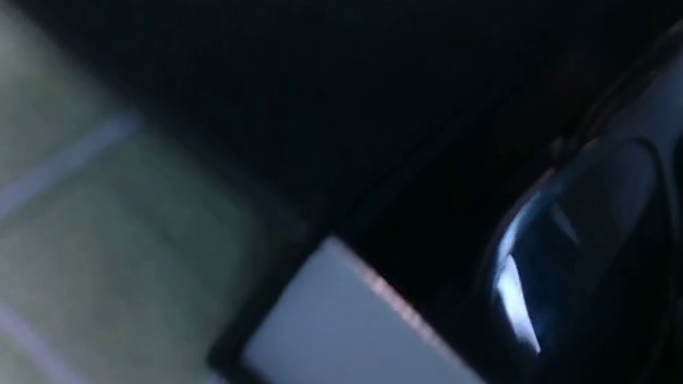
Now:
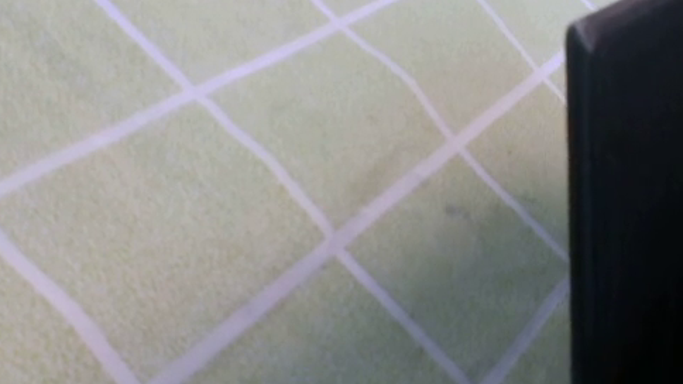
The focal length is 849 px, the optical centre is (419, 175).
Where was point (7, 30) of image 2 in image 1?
out of view
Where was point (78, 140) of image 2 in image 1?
out of view
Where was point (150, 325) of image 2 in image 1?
out of view
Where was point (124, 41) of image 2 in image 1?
out of view
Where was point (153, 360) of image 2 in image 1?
out of view
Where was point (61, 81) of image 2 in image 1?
out of view
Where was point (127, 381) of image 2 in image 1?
out of view
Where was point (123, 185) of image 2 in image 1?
out of view
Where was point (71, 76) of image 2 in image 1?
out of view
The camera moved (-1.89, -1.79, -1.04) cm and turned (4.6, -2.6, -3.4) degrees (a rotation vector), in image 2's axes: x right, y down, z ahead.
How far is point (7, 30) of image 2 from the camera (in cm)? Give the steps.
Match in image 1: out of view, so can't triangulate
Estimated depth ≈ 15.1 cm
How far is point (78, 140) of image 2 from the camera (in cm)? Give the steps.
Match in image 1: out of view, so can't triangulate
Estimated depth ≈ 14.5 cm
